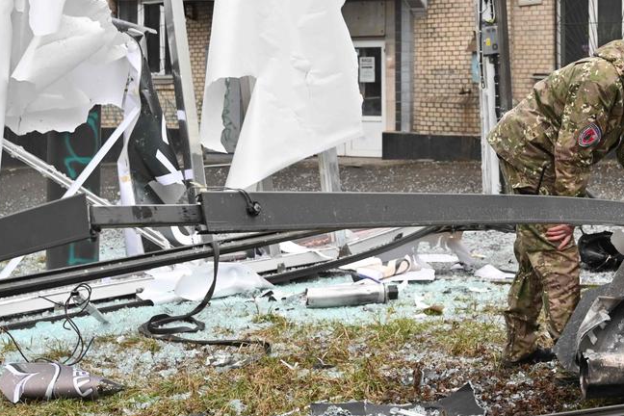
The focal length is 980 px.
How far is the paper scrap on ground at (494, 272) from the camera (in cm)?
676.6
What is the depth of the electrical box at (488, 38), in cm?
726.6
